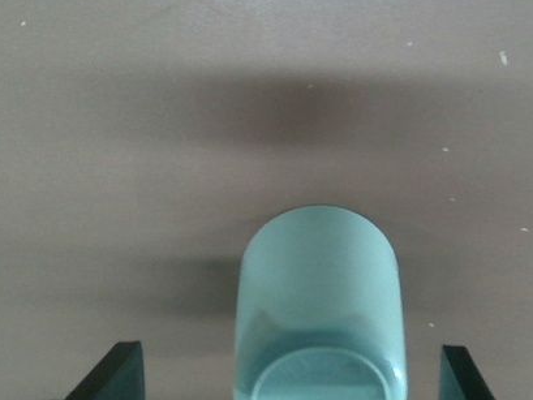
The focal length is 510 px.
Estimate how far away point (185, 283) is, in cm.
23.6
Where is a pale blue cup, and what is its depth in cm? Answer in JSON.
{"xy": [319, 338], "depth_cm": 15.1}
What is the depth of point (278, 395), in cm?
15.2
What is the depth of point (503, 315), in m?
0.246
